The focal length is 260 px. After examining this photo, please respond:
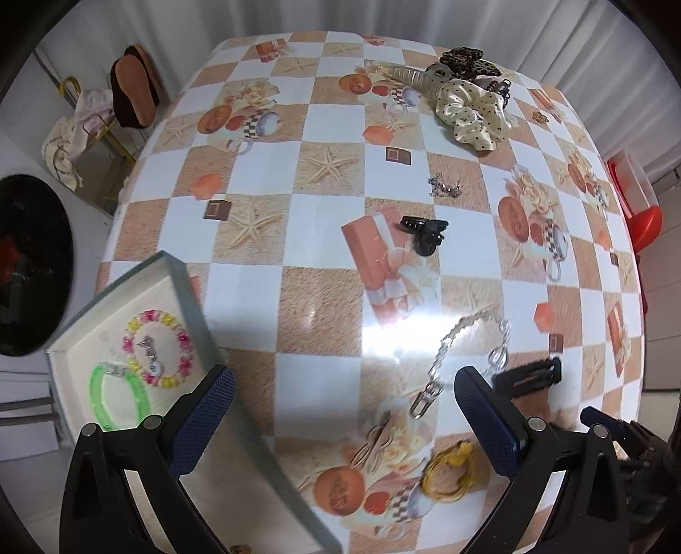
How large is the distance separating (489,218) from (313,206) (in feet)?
0.54

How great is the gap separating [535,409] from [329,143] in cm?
32.6

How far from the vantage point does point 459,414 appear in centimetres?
18.2

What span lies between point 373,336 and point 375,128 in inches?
8.14

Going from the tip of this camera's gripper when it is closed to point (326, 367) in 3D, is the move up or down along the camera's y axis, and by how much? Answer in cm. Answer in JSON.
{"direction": "down", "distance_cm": 2.0}

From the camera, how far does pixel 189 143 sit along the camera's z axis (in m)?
0.22

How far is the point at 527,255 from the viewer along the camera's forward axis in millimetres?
214

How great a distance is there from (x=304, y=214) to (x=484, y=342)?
185 mm

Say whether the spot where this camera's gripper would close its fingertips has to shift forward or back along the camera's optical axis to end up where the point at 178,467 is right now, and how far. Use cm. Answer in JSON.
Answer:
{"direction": "back", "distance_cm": 7.6}

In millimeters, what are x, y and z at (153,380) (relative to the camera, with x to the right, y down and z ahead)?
(-156, 73, 166)

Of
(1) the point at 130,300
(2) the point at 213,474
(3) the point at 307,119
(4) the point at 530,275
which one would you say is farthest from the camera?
(3) the point at 307,119

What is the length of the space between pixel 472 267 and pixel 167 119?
39.6 cm

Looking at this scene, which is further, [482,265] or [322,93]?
[322,93]

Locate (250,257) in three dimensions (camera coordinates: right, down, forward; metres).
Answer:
(-0.075, -0.027, 0.200)

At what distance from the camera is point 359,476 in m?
0.17

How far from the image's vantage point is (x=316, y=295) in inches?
7.75

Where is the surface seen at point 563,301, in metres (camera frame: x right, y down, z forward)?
(0.233, 0.011, 0.206)

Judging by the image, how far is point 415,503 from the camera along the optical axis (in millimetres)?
163

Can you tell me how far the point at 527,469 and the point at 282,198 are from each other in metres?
0.23

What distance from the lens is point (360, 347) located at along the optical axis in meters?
0.19

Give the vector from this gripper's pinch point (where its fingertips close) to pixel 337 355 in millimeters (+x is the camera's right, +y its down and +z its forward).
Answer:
(-4, 12, 58)

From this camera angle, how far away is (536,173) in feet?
0.79

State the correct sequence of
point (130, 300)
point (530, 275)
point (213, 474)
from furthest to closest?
point (530, 275) → point (130, 300) → point (213, 474)

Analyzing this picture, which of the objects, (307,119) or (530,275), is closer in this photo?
(530,275)

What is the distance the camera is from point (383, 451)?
0.17 m

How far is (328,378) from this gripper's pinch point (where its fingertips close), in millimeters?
62
